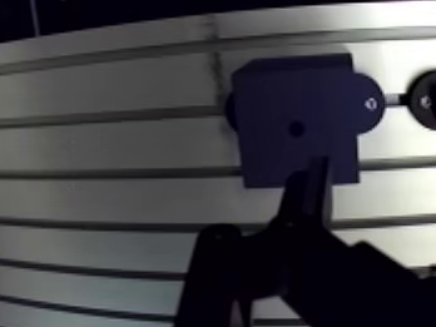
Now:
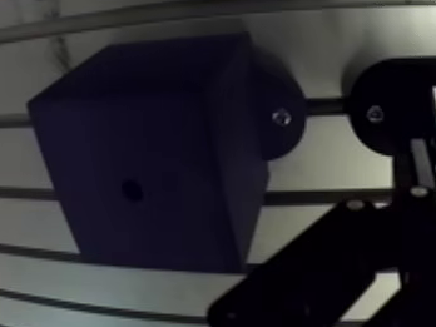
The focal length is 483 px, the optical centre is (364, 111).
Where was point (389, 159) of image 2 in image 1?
[433, 135]
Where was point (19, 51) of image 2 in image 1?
[176, 62]
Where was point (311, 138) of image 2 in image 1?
[384, 122]
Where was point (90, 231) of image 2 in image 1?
[256, 162]
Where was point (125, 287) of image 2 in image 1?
hidden
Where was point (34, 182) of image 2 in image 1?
[167, 163]
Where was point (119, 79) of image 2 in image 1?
[286, 66]
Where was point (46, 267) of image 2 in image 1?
[157, 240]
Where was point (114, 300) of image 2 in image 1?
hidden
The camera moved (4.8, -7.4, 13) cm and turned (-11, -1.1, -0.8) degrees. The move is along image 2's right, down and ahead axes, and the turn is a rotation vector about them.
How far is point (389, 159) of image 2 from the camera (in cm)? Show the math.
Match in image 1: (433, 135)
Lens distortion: small
With the camera's turn undone = (433, 135) rotated by (11, 1.1, 0.8) degrees = (443, 43)
Shift in y = 43 - 159 = -116 px
Pixels from centre = 43 - 111 = -68 px
Depth = (focal length × move down - pixels from centre × move ahead) / shift = (483 × (-7.4) - (-68) × 13) / (-116) = (-3574.2 - (-884)) / (-116) = -2690.2 / (-116) = 23.2 cm
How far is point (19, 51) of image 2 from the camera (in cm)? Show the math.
Match in image 1: (176, 62)
Lens distortion: too large to triangulate
Depth by eye ≈ 20.6 cm
